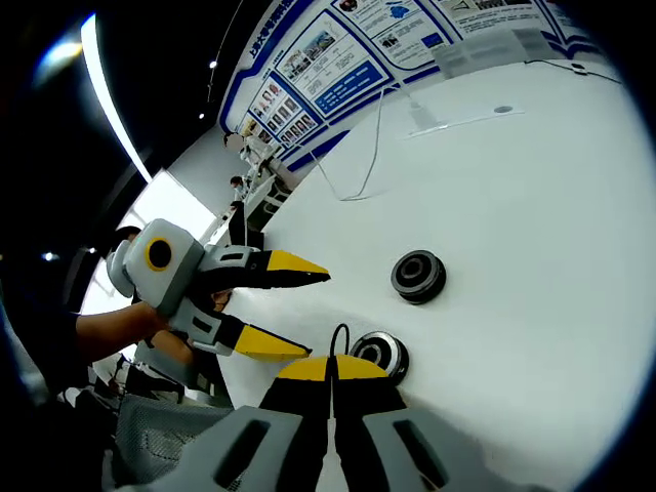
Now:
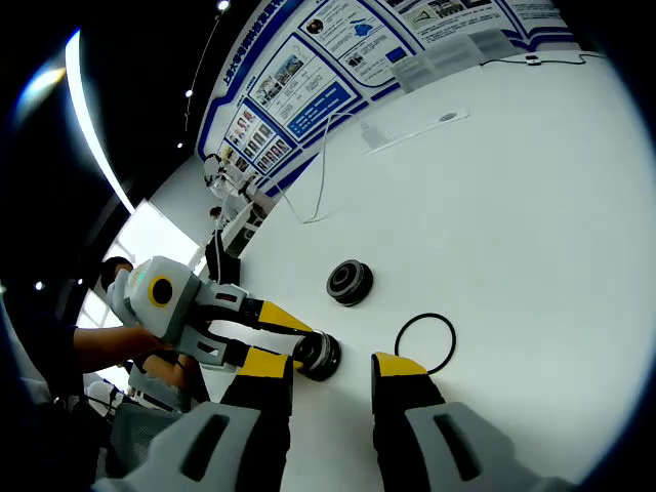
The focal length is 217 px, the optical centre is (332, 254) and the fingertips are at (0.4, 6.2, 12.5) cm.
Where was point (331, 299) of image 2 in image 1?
[395, 294]
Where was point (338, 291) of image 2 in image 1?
[409, 287]
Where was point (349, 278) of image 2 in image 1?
[423, 273]
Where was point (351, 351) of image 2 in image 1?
[423, 358]
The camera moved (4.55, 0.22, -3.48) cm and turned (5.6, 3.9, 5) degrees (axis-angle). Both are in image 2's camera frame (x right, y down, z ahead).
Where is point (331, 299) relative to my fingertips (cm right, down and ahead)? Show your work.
Same point in image 1: (395, 294)
Lens distortion: small
With the camera's turn undone = (395, 294) rotated by (-5.6, -3.9, -5) degrees = (385, 310)
Shift in x = 385 - 331 = 54 px
Pixels from centre = 385 - 332 = 53 px
Depth = (focal length · move right - pixels from centre · move ahead) / shift = (217 · 4.55 - 53 · (-3.48)) / 54 = (987.35 - (-184.44)) / 54 = 1171.79 / 54 = 21.7 cm
Right of the camera = (x - centre x) · depth / focal length = (331 - 332) · 21.7 / 217 = -0.1 cm
Down from the camera = (y - centre y) · depth / focal length = (299 - 254) · 21.7 / 217 = 4.5 cm
From the fingertips = (right, down, depth) - fingertips = (-0.1, 4.5, 21.7) - (0.4, 6.2, 12.5) = (-0.5, -1.7, 9.2) cm
Is that point where the fingertips would close? no
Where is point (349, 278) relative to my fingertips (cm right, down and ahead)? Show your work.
Same point in image 1: (423, 273)
Lens distortion: too large to triangulate
Depth ≈ 19.1 cm
Right of the camera = (x - centre x) · depth / focal length = (349 - 332) · 19.1 / 217 = 1.5 cm
Down from the camera = (y - centre y) · depth / focal length = (278 - 254) · 19.1 / 217 = 2.1 cm
From the fingertips = (right, down, depth) - fingertips = (1.5, 2.1, 19.1) - (0.4, 6.2, 12.5) = (1.1, -4.1, 6.6) cm
Is that point where the fingertips would close? no
